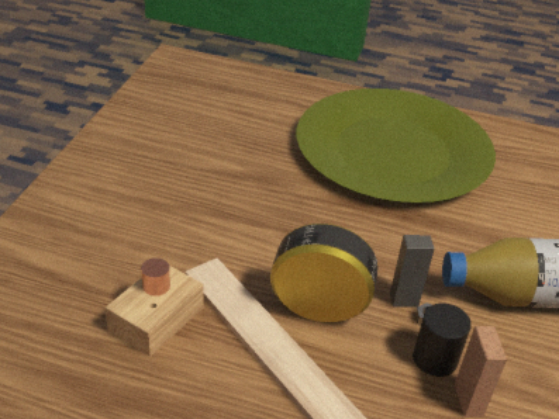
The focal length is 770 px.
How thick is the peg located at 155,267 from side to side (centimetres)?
roughly 2.3 centimetres

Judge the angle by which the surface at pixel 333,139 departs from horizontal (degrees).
roughly 18°

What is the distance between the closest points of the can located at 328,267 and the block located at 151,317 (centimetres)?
roughly 5.5 centimetres

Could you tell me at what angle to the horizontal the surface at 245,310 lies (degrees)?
roughly 0°

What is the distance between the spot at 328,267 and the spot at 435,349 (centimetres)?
roughly 10.4 centimetres

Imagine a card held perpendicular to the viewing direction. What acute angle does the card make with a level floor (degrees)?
roughly 51°

